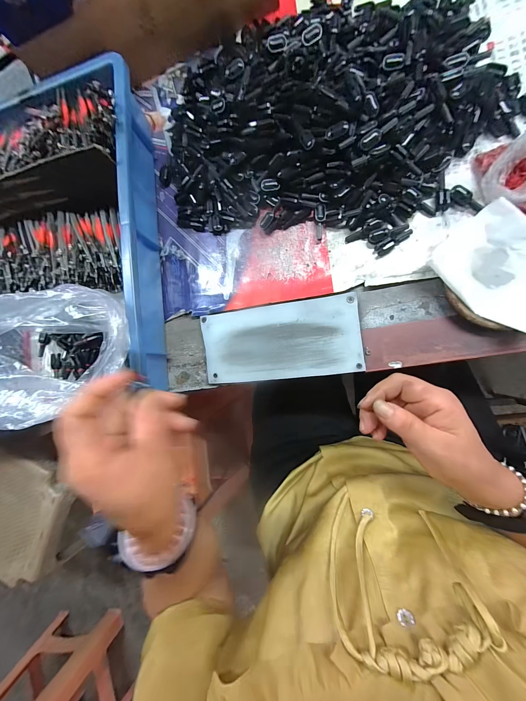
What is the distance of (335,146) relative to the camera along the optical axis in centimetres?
27.7

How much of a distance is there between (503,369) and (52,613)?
211.3cm

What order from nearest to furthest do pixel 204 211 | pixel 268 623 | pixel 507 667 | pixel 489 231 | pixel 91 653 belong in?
pixel 507 667 → pixel 268 623 → pixel 489 231 → pixel 204 211 → pixel 91 653

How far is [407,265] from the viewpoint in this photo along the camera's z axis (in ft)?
0.961

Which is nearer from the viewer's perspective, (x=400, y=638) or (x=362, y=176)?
(x=400, y=638)

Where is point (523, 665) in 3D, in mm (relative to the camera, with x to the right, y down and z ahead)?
(162, 196, 158)

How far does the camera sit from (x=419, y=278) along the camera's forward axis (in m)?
0.287

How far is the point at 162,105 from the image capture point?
37.5cm

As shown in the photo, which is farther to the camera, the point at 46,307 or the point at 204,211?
the point at 204,211

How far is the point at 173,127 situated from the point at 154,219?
143 mm

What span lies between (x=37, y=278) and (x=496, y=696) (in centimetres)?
57.2

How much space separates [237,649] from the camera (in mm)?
213

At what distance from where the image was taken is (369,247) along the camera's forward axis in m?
0.304

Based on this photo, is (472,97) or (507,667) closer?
(507,667)

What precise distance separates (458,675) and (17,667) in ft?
5.793

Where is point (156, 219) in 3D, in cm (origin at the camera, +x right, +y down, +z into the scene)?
(-15.2, -18.7, 36.0)

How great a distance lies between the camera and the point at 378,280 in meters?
0.298

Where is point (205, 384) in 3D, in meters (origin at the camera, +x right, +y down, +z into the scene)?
(-0.078, 0.046, 0.346)

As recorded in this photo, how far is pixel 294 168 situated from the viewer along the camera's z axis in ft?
0.965

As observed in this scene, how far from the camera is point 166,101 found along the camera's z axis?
1.229ft

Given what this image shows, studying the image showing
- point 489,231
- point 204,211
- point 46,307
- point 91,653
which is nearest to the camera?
point 489,231

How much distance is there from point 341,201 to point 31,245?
1.338 ft

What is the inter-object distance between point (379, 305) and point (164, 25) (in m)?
0.456
